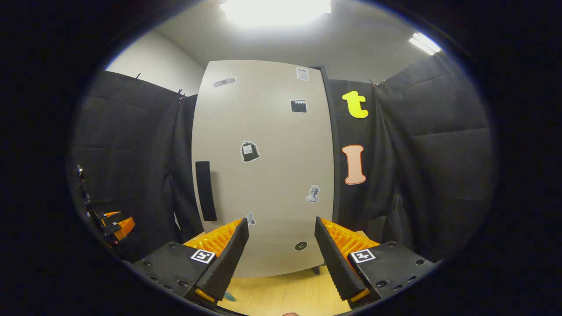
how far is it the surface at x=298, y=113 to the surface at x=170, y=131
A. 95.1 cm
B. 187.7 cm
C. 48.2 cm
A
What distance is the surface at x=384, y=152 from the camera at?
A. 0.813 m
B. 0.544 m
A
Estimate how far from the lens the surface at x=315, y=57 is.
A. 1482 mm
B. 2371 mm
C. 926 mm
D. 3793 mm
C
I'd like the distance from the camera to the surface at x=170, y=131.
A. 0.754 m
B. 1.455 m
A
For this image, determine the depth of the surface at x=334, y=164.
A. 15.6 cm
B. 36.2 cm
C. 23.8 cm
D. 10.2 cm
B
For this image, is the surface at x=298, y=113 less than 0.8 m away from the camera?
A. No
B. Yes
B
